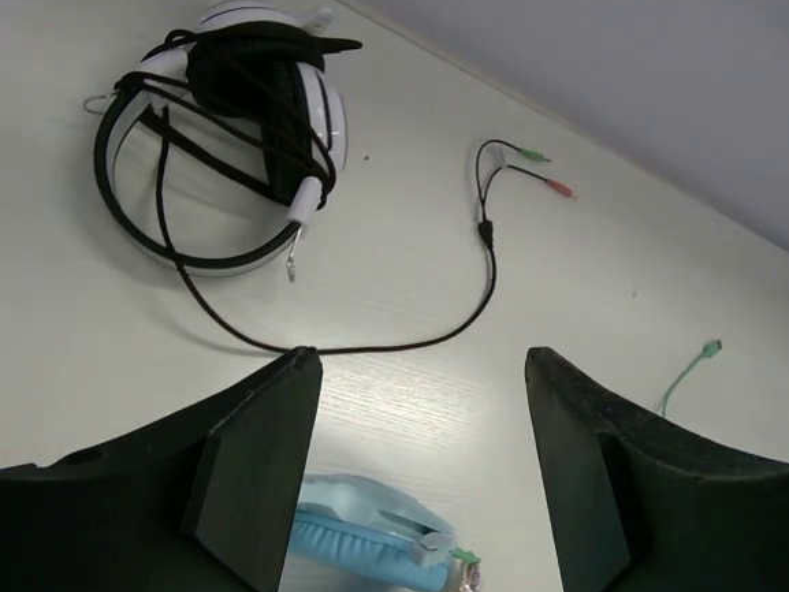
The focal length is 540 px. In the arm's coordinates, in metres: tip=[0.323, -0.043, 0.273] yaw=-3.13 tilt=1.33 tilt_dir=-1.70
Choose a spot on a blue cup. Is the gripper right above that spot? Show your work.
Blue cup: at (369, 522)
Going straight down, the gripper lands at: (243, 455)
Error right in the image ≈ 0.060 m
Error up in the image ≈ -0.044 m
Image right, in the arm's axes = (cos(yaw), sin(yaw)) = (cos(-3.13), sin(-3.13)) = (-1.000, -0.012)
Image up, in the arm's axes = (-sin(yaw), cos(yaw)) = (0.012, -1.000)
Move = error right · image right + error up · image up = 0.060 · (-1.000, -0.012) + (-0.044) · (0.012, -1.000) = (-0.061, 0.043) m
New position = tip + move = (0.323, -0.043) + (-0.061, 0.043) = (0.262, 0.000) m
Distance to move = √((-0.061)² + 0.043²) = 0.075 m
Lined up (within 0.02 m)? 0.075 ≥ 0.02, so no
